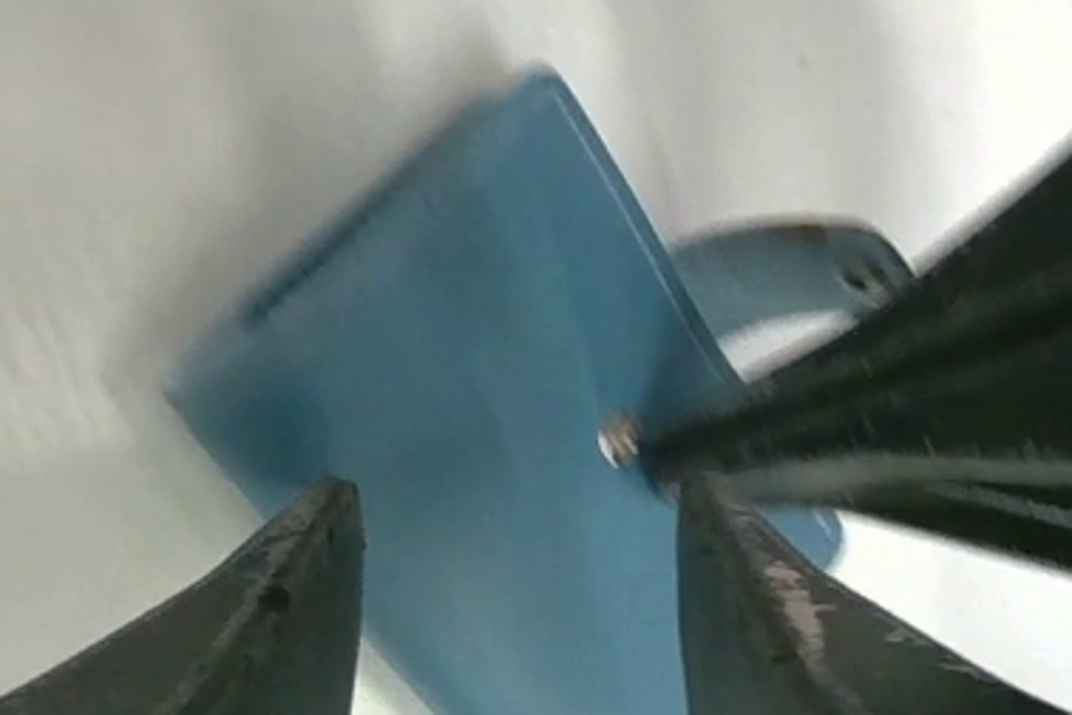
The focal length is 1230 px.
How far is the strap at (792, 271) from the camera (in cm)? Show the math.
Actual size ≈ 1.5 cm
Endpoints: (786, 223), (799, 313)
Size in pixels = √((799 - 786)² + (313 - 223)²) = 91 px
Depth = focal length · actual size / size in pixels = 1230 · 1.5 / 91 = 20.3 cm
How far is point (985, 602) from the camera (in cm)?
28.6
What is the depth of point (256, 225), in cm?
17.6
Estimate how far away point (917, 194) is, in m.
0.270
